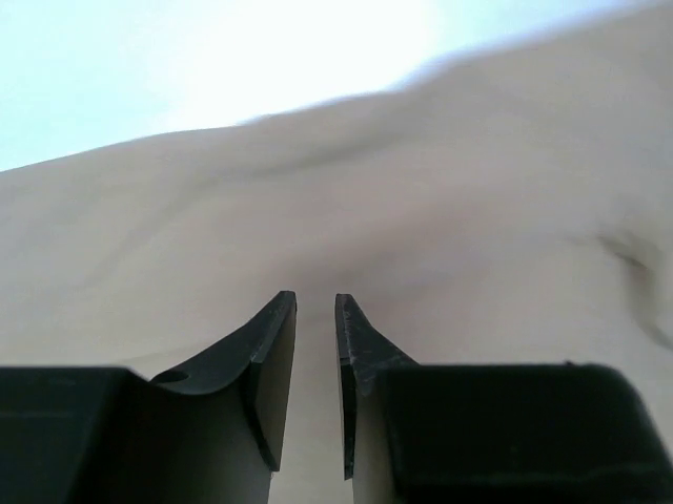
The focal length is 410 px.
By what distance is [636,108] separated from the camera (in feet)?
0.696

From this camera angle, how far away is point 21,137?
0.226 m

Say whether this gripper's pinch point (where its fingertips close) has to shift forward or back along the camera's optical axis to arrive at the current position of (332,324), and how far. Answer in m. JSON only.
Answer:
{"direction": "forward", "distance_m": 0.092}

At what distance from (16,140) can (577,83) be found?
0.304 meters

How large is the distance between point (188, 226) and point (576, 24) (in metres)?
0.230

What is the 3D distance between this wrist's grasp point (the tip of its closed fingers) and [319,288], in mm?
88

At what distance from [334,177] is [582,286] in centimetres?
15.4

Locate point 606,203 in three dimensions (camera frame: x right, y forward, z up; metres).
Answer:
(0.151, 0.222, 0.029)

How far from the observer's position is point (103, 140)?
225 mm

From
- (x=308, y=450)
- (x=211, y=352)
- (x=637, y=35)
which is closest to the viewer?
(x=211, y=352)

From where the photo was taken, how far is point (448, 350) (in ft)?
0.797

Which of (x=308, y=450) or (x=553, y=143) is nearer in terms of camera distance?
(x=553, y=143)

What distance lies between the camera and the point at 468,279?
0.234 metres

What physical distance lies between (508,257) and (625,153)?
80 mm

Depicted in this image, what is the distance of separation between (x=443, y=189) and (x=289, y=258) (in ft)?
0.305

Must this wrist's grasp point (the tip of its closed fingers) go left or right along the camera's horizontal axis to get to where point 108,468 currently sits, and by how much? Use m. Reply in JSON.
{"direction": "left", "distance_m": 0.017}

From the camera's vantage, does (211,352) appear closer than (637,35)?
Yes

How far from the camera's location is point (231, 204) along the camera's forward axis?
0.754 ft

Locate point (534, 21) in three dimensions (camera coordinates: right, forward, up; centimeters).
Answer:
(10.5, 20.8, 12.0)

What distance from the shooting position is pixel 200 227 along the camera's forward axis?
23.3 cm

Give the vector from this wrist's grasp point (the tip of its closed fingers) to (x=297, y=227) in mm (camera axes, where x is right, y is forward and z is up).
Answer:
(-12, 82, 33)

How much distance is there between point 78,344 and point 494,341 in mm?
250

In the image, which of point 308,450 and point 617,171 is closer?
point 617,171

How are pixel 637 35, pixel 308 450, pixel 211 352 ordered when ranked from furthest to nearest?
1. pixel 308 450
2. pixel 637 35
3. pixel 211 352

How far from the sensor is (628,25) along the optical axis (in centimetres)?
20.5

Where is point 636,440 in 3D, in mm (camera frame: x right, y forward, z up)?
(23, 30, -14)

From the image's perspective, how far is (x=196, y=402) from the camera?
56mm
